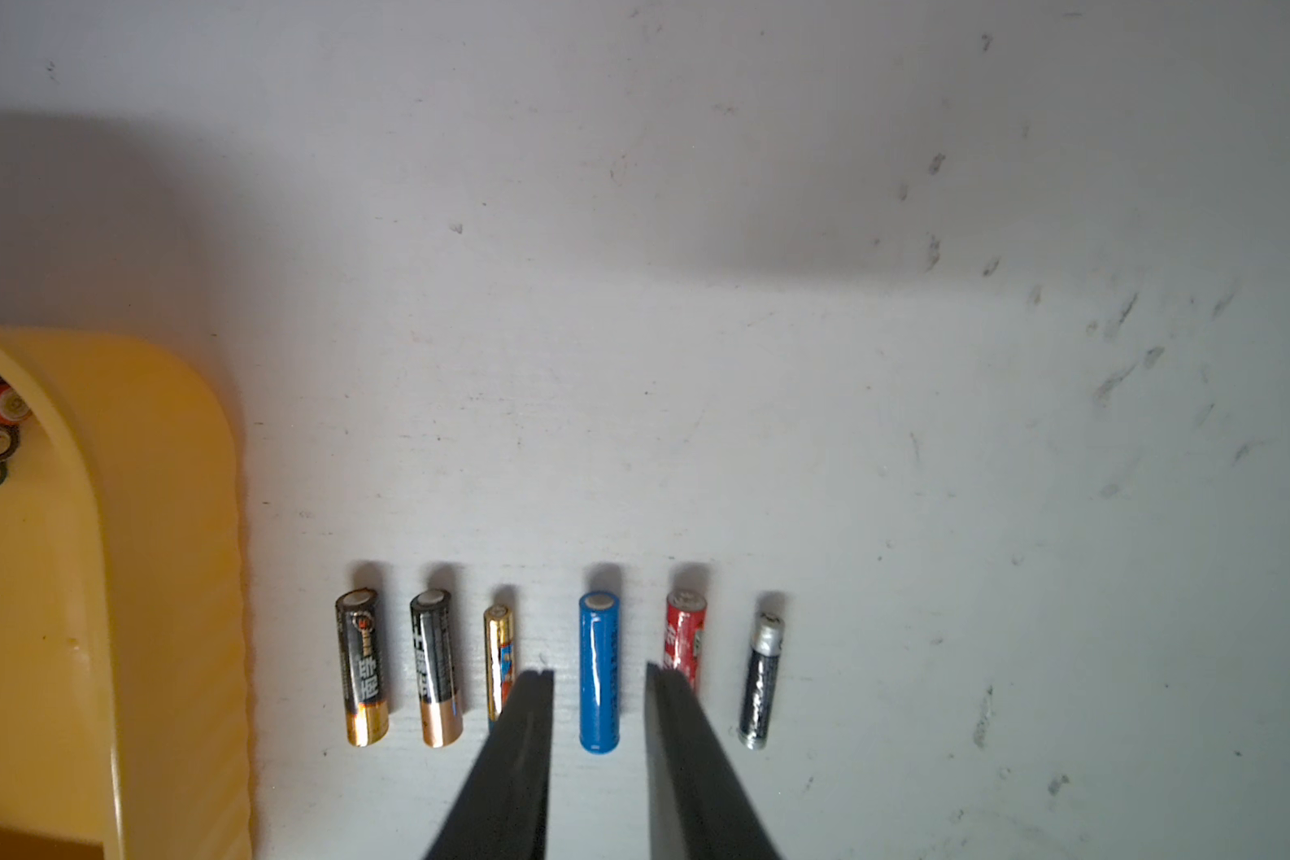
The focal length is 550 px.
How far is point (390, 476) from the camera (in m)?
0.19
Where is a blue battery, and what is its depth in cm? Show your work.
Position in the image: (599, 639)
Opposite edges: (599, 591), (599, 753)
Size in the image = 753 − 591 = 162 px
Physical size ≈ 5.1 cm
Distance from the camera = focal length × physical size / size in the image = 550 × 5.1 / 162 = 17.3 cm
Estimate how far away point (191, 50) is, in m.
0.18
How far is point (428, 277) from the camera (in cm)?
18.1
